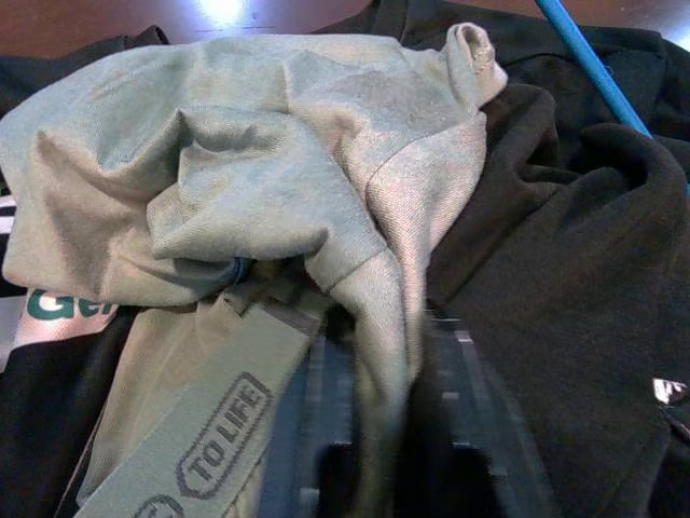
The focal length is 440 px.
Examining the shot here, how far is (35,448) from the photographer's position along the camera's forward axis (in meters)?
0.125

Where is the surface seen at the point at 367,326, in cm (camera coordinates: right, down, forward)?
(0.3, 1.1, 7.5)

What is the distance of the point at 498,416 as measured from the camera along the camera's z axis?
64 mm

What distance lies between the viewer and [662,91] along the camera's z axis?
217mm

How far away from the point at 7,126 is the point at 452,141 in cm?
13.9

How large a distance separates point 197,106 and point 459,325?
8.5cm

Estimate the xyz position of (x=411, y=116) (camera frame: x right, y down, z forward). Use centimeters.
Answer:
(1.6, -3.7, 11.3)

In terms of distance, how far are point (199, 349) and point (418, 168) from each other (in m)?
0.071

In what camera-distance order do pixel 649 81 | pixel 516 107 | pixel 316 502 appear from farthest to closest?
pixel 649 81, pixel 516 107, pixel 316 502

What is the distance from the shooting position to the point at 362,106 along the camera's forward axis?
110 millimetres

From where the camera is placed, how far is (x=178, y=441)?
0.078 metres

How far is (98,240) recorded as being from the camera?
11.3 cm

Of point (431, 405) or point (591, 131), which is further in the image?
point (591, 131)

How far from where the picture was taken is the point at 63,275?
110 mm

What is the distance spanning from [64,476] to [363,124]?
129 millimetres

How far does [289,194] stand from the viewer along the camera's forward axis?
87 millimetres

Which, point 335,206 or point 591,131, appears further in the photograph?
point 591,131

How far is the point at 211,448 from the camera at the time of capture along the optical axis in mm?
76

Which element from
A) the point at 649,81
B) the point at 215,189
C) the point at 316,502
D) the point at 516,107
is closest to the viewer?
the point at 316,502

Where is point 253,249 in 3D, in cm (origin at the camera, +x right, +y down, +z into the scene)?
(-1.9, -0.2, 8.7)

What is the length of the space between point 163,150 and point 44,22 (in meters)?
0.188

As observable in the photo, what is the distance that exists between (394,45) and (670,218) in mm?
96
